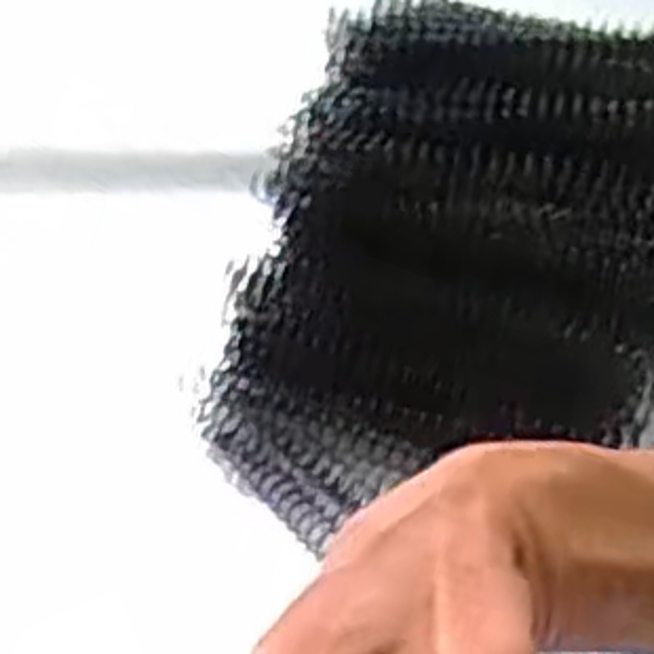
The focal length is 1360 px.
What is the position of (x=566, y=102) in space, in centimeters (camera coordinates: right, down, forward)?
(8.4, -7.9, 47.0)

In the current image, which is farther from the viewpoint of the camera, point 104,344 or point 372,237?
point 104,344

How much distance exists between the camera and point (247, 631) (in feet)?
1.401

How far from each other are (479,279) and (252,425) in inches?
3.83

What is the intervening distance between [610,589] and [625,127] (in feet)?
0.690

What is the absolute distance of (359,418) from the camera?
0.476 metres

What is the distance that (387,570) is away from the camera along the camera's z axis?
0.865 feet

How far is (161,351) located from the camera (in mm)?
507

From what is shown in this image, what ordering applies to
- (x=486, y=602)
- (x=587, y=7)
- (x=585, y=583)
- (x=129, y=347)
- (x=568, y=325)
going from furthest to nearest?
1. (x=587, y=7)
2. (x=129, y=347)
3. (x=568, y=325)
4. (x=585, y=583)
5. (x=486, y=602)

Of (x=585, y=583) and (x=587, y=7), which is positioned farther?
(x=587, y=7)

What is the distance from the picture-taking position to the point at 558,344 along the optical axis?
1.470 ft

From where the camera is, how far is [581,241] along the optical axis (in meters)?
0.446

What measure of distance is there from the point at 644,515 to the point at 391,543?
0.066 m

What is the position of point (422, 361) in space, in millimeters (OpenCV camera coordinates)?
(33, 12, 467)

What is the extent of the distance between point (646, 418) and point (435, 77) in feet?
0.469

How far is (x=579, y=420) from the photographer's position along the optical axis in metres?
0.451

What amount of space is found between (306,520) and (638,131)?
0.572ft

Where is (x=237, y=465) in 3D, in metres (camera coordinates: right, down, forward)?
(-0.031, 0.048, 0.477)

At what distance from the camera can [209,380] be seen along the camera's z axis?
496 millimetres

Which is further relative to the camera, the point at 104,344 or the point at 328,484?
the point at 104,344

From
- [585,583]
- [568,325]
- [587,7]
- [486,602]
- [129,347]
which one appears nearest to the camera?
[486,602]

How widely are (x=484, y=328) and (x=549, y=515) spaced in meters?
0.165

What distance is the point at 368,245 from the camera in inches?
18.68
